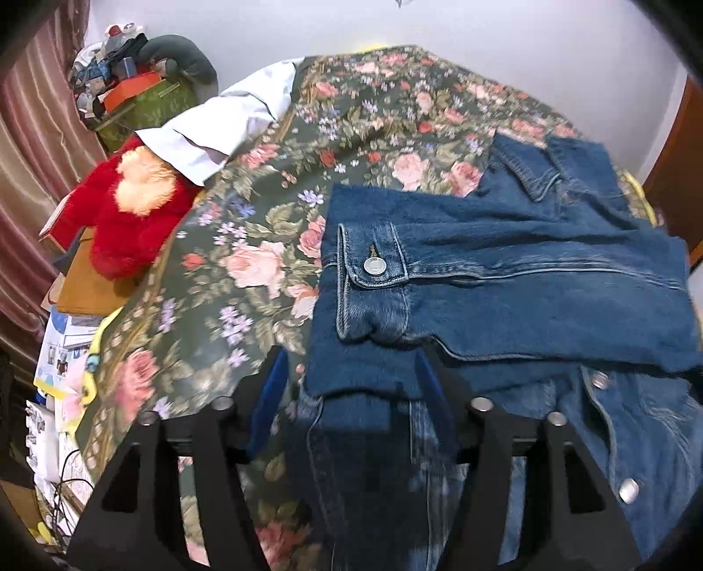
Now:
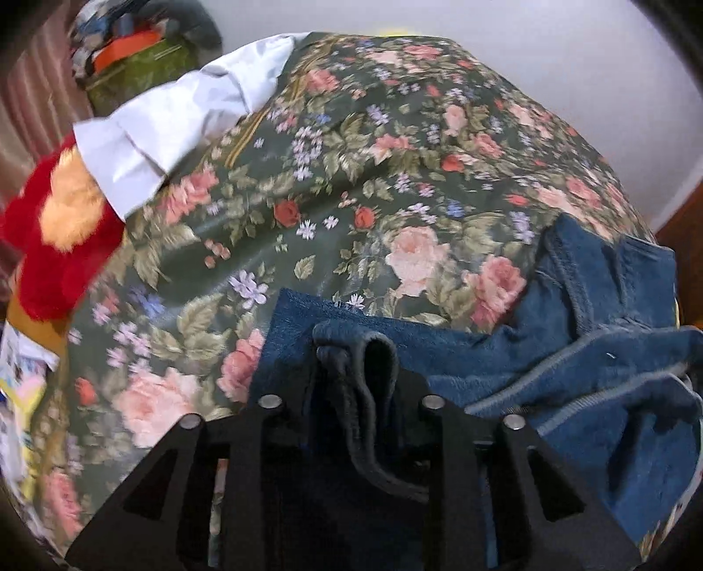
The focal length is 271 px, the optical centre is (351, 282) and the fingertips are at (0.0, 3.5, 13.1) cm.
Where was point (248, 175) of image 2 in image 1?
[298, 141]
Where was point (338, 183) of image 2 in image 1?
[355, 141]
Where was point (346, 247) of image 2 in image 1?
[367, 172]
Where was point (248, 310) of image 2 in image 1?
[313, 207]
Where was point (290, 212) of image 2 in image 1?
[329, 157]
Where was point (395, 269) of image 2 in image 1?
[399, 178]
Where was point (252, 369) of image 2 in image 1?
[320, 238]
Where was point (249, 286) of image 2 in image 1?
[311, 196]
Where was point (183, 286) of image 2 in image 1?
[267, 199]
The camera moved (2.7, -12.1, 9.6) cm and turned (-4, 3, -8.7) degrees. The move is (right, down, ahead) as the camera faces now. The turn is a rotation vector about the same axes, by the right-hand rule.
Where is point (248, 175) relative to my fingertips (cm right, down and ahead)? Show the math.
Same point in image 1: (298, 141)
Lens distortion: too large to triangulate
Depth by eye: about 18.7 cm
Right of the camera: about -8.0 cm
Down from the camera: about -8.4 cm
Offset = (right, down, depth) - fingertips = (-8.0, -8.4, 18.7) - (0.0, 3.5, 13.1) = (-8.0, -11.9, 5.6) cm
Between the fingers? no
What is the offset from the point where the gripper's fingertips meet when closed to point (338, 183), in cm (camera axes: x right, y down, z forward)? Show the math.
Same point in image 1: (355, 141)
Lens distortion: too large to triangulate
Depth by eye: about 20.2 cm
Right of the camera: about -1.0 cm
Down from the camera: about -7.8 cm
Offset = (right, down, depth) - fingertips = (-1.0, -7.8, 20.2) - (0.0, 3.5, 13.1) = (-1.0, -11.3, 7.1) cm
Between the fingers? no
